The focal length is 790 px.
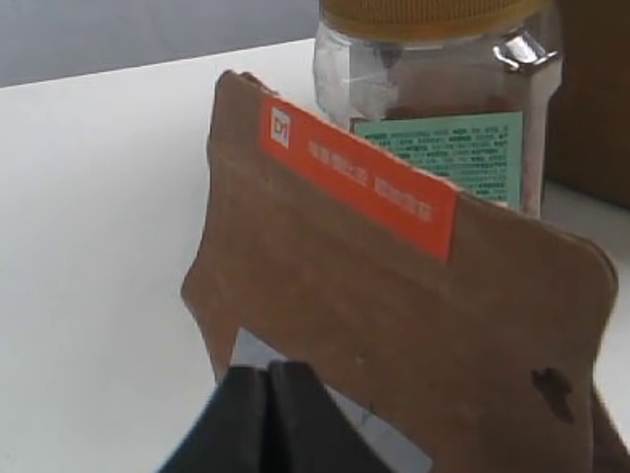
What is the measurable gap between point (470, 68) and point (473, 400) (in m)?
0.146

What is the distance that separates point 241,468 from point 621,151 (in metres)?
0.348

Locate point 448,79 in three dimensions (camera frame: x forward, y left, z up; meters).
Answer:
(0.277, -0.046, 0.054)

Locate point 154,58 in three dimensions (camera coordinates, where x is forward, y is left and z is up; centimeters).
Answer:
(91.1, 18.7, 20.7)

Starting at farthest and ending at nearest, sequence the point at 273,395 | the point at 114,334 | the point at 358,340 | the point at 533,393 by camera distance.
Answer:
the point at 114,334, the point at 358,340, the point at 533,393, the point at 273,395

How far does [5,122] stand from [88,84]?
0.075 m

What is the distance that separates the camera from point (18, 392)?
1.196ft

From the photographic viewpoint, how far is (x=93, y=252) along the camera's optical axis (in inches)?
17.61

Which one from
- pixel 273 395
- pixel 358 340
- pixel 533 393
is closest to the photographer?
pixel 273 395

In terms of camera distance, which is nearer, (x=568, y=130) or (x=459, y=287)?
(x=459, y=287)

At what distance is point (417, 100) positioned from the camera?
282 millimetres

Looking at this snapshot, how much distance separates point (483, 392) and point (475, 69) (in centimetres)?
14.7

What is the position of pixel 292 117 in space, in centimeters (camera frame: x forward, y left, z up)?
(17.7, 0.5, 2.7)

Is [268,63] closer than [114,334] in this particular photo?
No

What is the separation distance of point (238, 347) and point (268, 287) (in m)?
0.031

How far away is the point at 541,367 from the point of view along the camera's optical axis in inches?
5.72

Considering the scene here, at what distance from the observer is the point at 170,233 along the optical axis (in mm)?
451

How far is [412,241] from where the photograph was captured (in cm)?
16.3

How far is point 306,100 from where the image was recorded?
545 mm

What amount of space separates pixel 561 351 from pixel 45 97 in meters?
0.568

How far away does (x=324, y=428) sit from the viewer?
0.095 meters

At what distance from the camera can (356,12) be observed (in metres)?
0.273

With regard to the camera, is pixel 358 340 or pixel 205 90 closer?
pixel 358 340
